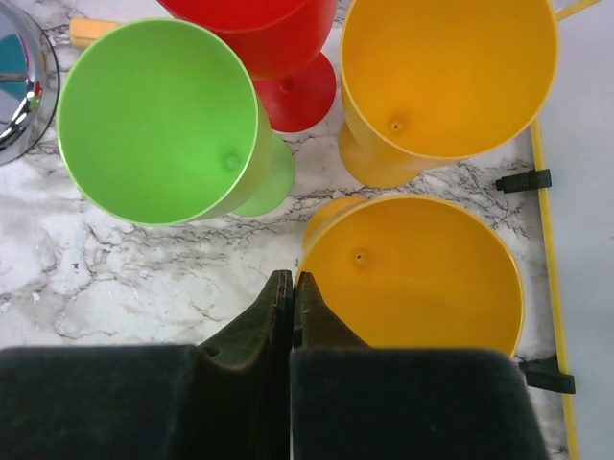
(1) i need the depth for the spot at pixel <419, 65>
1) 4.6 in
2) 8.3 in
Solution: 2
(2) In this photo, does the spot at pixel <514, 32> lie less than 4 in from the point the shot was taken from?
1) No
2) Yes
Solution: 1
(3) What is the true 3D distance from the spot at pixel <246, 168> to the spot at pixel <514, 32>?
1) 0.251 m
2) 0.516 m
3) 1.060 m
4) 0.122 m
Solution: 4
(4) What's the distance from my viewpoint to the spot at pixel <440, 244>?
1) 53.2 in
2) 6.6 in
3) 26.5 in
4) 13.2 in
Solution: 2
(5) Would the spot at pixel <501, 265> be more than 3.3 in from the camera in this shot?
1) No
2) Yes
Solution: 2
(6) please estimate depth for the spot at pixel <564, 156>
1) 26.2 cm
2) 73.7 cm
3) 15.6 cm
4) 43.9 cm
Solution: 1
